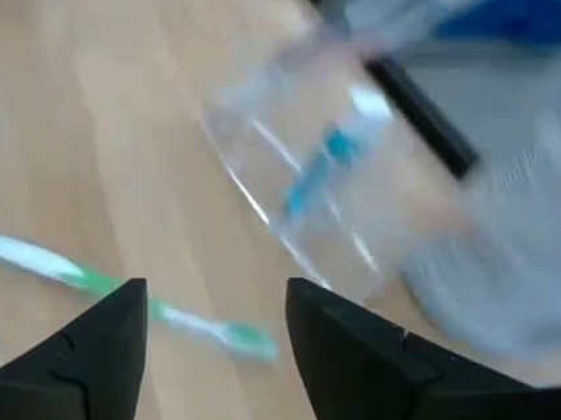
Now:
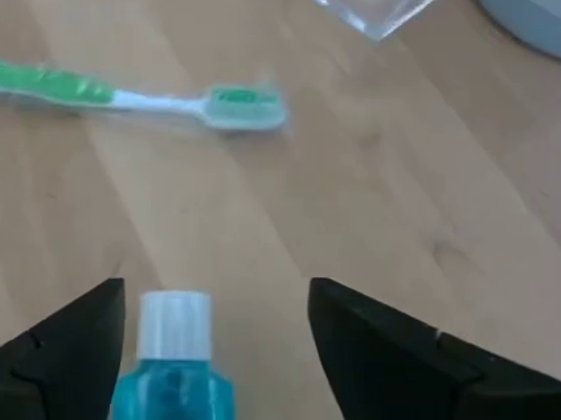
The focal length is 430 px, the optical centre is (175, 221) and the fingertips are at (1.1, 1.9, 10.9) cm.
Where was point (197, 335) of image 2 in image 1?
out of view
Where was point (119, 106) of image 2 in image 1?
[166, 317]
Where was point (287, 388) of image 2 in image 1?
out of view
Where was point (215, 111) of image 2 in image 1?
[230, 337]
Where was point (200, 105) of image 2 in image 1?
[221, 330]
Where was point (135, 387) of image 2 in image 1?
out of view
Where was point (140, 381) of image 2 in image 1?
out of view
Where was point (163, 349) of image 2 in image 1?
out of view
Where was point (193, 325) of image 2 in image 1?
out of view
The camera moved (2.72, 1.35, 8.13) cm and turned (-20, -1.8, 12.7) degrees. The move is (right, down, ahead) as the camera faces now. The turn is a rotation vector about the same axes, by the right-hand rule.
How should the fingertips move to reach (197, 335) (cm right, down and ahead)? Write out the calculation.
Match in image 1: out of view, so can't triangulate
Depth by eye ≈ 12.4 cm
Right of the camera = (x − centre x) × depth ÷ focal length = (197 − 175) × 12.4 ÷ 430 = 0.6 cm
Down from the camera = (y − centre y) × depth ÷ focal length = (335 − 221) × 12.4 ÷ 430 = 3.3 cm
Offset = (right, down, depth) − fingertips = (0.6, 3.3, 12.4) − (1.1, 1.9, 10.9) = (-0.5, 1.4, 1.5) cm
Would the fingertips close on that exact spot? no
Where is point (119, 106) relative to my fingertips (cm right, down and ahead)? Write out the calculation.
Match in image 1: (166, 317)
Lens distortion: small
Without the rotation = (166, 317) rotated by (20, 1.8, -12.7) degrees = (184, 164)
Parallax in x = 184 − 119 = 65 px
Pixels from centre = 184 − 175 = 9 px
Depth = (focal length × move right − pixels from centre × move ahead) ÷ parallax = (430 × 2.72 − 9 × 8.13) ÷ 65 = (1169.6 − 73.17) ÷ 65 = 1096.43 ÷ 65 = 16.9 cm
Right of the camera = (x − centre x) × depth ÷ focal length = (119 − 175) × 16.9 ÷ 430 = -2.2 cm
Down from the camera = (y − centre y) × depth ÷ focal length = (106 − 221) × 16.9 ÷ 430 = -4.5 cm
Offset = (right, down, depth) − fingertips = (-2.2, -4.5, 16.9) − (1.1, 1.9, 10.9) = (-3.3, -6.4, 6.0) cm
Would the fingertips close on that exact spot? no
